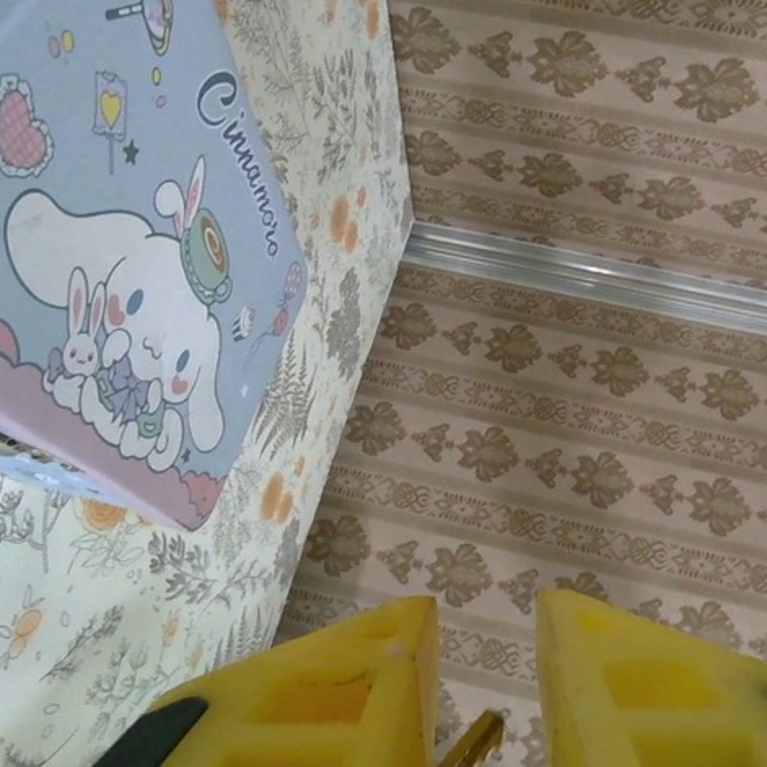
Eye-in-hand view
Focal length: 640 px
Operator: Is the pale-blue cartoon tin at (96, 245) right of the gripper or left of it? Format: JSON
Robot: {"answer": "left"}
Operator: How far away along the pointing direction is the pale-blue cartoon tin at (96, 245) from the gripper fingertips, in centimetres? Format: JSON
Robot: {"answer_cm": 9}
